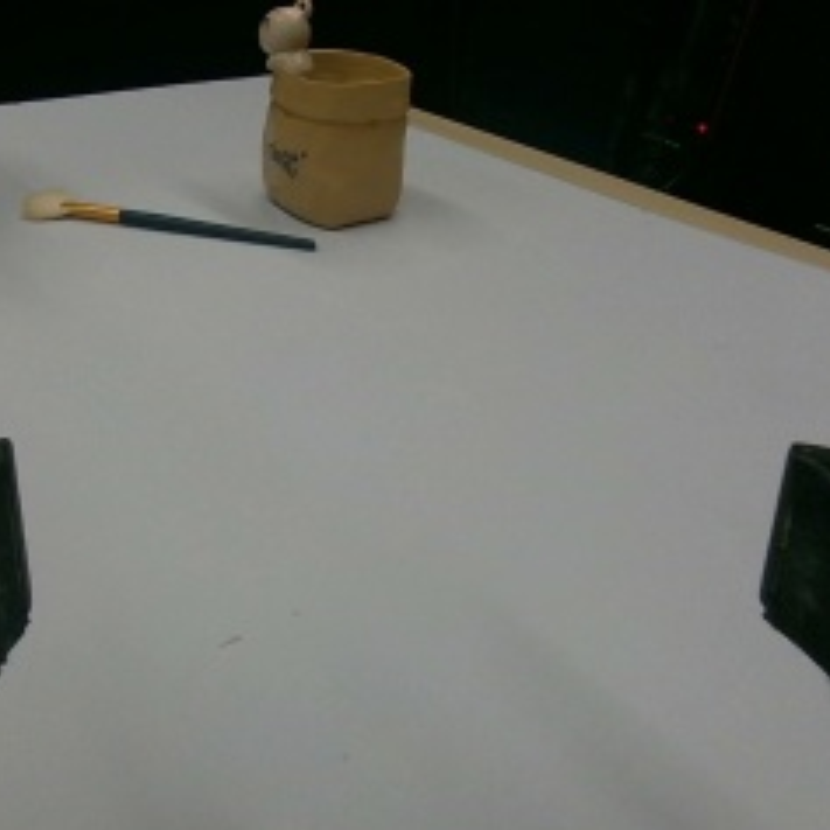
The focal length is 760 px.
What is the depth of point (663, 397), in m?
0.296
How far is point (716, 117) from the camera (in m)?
1.762
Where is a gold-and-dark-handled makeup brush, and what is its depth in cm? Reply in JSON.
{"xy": [47, 204], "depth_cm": 41.3}
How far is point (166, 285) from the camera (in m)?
0.355
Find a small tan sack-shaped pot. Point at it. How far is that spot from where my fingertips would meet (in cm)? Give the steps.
Where the fingertips would meet: at (388, 463), depth ~ 11.2 cm
Small tan sack-shaped pot: at (337, 113), depth ~ 38.0 cm
Ahead = object depth - fingertip depth = 38.0 - 11.2 = 26.8 cm
Right of the fingertips ~ -0.4 cm
Down from the fingertips ~ -15.9 cm
Straight-line distance = sqrt(ahead**2 + right**2 + down**2) = sqrt(26.8**2 + (-0.4)**2 + (-15.9)**2) = 31.2 cm
